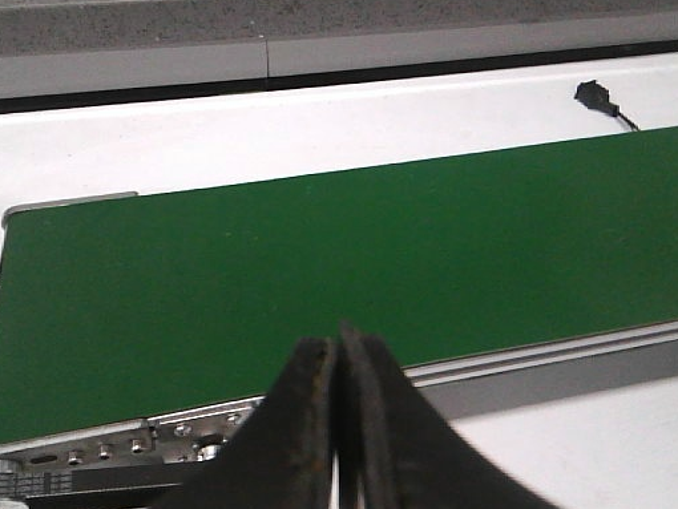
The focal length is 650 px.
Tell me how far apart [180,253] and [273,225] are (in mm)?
57

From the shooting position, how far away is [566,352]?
0.358 m

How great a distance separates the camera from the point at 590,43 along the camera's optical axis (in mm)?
625

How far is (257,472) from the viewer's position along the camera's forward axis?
2.87 inches

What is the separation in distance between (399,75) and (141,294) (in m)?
0.356

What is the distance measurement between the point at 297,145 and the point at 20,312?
266 millimetres

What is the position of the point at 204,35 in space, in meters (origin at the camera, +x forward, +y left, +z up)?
(0.533, 0.111, 0.181)

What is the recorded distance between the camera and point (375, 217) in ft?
1.317

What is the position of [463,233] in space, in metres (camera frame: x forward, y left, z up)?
(0.395, -0.075, 0.013)

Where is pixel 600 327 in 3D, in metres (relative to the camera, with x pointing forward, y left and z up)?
(0.357, -0.141, -0.039)

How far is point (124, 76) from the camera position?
21.87 inches

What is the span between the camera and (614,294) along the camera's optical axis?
0.370 m

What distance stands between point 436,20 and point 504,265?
279 mm

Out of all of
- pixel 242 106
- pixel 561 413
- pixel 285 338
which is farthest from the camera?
pixel 242 106

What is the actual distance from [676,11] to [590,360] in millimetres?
411

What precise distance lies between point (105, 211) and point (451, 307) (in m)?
0.213

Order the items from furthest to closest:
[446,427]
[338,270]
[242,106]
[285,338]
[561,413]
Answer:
1. [242,106]
2. [561,413]
3. [338,270]
4. [285,338]
5. [446,427]

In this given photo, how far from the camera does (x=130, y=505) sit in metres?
0.319

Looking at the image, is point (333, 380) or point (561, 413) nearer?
point (333, 380)

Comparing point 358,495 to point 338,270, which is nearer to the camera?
point 358,495

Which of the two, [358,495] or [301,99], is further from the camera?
[301,99]

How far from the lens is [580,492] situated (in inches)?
14.54

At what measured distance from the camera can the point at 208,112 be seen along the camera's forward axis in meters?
0.566
